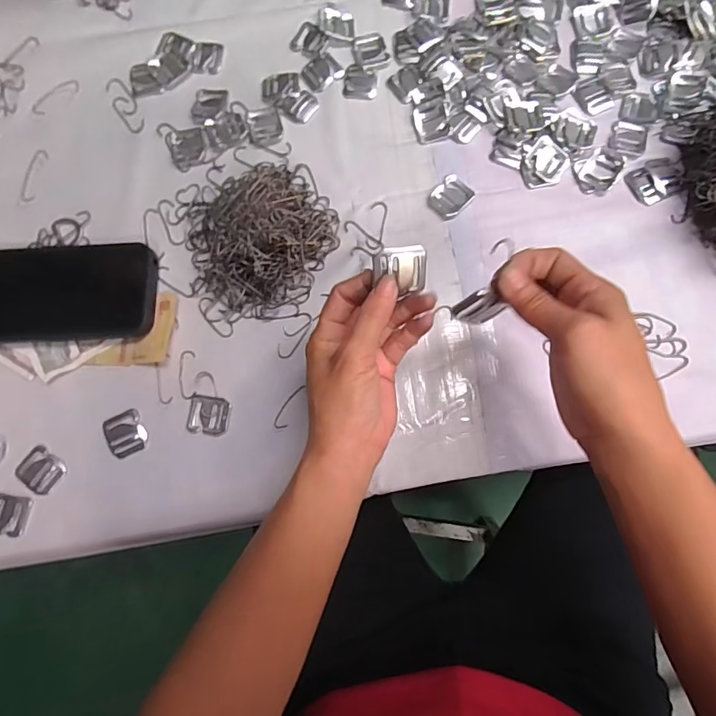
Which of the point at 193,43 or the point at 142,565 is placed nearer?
the point at 193,43

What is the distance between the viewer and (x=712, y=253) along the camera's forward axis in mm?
362

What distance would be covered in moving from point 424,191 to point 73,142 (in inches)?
12.98

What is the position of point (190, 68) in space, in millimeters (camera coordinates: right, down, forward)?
(-155, -273, 450)

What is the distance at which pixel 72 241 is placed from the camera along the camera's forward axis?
17.05 inches

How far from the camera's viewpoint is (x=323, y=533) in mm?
276

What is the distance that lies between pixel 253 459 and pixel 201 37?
1.333 ft

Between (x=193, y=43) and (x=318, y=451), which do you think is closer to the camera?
(x=318, y=451)

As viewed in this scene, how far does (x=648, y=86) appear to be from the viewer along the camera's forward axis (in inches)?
15.43

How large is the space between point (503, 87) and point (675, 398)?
31.1 cm

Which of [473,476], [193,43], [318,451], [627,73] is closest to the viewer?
[318,451]

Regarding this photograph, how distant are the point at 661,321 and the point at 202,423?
0.39 m

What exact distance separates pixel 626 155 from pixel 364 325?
0.989ft

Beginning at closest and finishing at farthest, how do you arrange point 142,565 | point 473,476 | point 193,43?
point 473,476
point 193,43
point 142,565

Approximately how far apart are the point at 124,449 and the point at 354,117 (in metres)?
0.35

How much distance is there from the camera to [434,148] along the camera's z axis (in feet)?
1.34

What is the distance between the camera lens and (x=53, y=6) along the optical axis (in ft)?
1.57

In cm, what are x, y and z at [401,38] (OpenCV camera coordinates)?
(4.3, -30.1, 42.9)

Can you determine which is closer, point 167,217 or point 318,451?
point 318,451

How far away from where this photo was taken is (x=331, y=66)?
431 mm

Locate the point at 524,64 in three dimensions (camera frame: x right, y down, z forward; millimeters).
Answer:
(156, -273, 411)

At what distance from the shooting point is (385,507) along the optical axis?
1.580 ft

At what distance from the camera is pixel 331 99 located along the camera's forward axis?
16.92 inches
